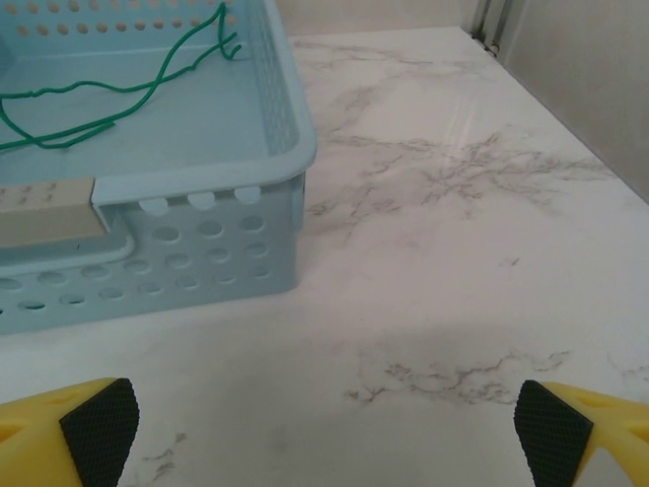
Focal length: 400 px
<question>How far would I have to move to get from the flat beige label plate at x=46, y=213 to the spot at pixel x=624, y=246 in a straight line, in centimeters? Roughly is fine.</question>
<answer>I'd say 26 centimetres.</answer>
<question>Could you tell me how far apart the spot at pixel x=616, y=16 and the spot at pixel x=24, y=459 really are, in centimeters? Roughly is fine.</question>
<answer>Just about 43 centimetres.</answer>
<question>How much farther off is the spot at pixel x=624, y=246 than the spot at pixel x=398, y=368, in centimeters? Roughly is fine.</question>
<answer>5 centimetres, approximately.</answer>
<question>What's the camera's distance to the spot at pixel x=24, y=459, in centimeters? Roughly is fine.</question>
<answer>6 centimetres from the camera.</answer>
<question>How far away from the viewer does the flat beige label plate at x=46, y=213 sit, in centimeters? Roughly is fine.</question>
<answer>Looks like 11 centimetres.</answer>
